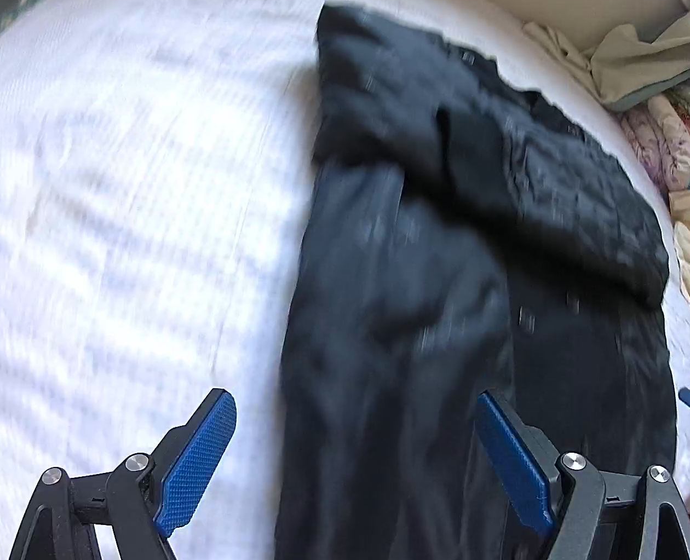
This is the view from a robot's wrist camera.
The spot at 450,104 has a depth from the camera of 0.228 m.
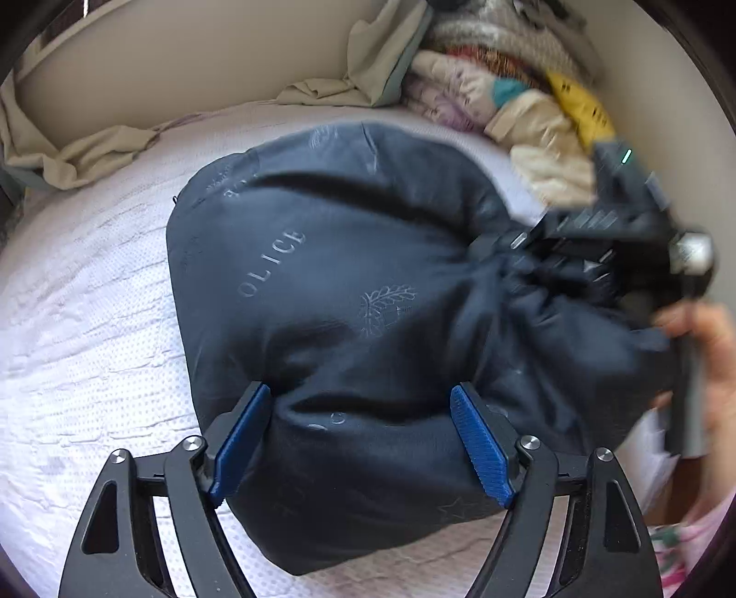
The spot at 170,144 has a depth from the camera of 0.503 m.
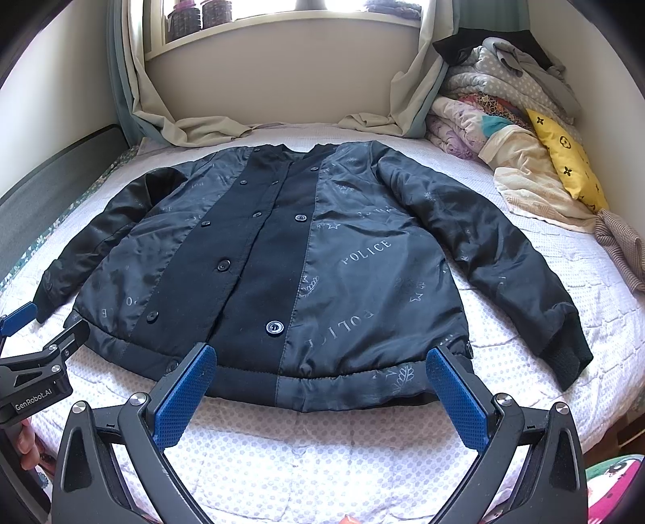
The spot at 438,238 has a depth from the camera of 0.280 m.
